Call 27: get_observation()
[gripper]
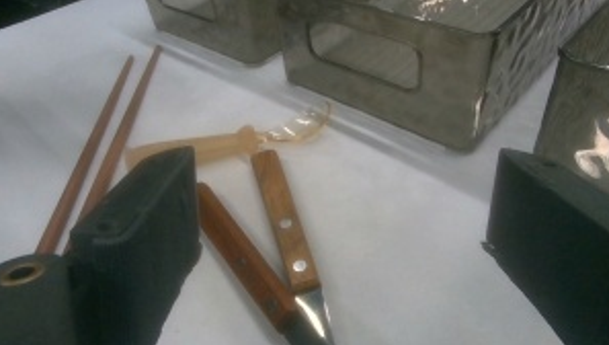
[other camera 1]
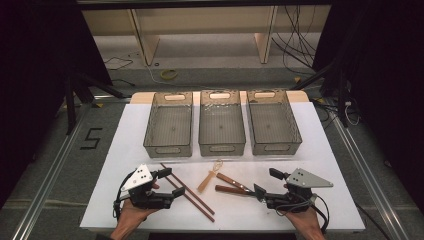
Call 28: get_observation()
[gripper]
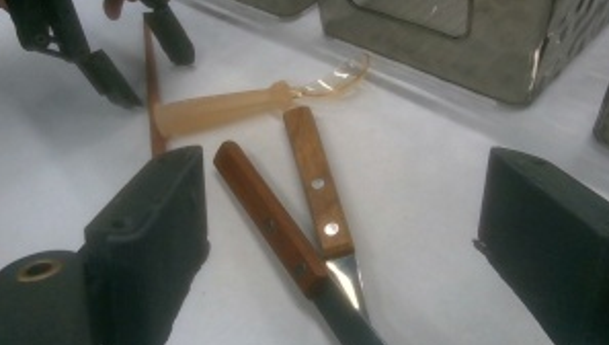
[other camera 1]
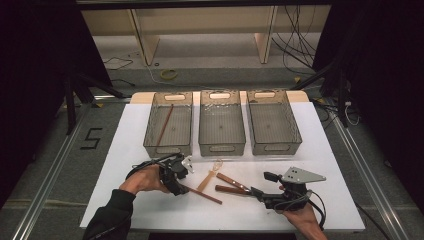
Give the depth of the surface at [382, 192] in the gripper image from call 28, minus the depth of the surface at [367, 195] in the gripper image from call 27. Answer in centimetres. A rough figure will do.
-3 cm
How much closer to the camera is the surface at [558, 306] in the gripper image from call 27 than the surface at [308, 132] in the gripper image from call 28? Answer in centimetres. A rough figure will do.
15 cm
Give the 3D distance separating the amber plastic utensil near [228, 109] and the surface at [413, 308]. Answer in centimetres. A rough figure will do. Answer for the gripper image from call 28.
Around 15 cm
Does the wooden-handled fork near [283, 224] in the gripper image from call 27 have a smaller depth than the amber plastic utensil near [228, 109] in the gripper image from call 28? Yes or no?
Yes
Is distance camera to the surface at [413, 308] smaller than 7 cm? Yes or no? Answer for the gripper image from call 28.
No
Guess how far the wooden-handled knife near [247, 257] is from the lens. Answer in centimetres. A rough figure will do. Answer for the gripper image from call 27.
Around 20 cm
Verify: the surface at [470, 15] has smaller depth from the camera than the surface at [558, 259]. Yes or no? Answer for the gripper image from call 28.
No
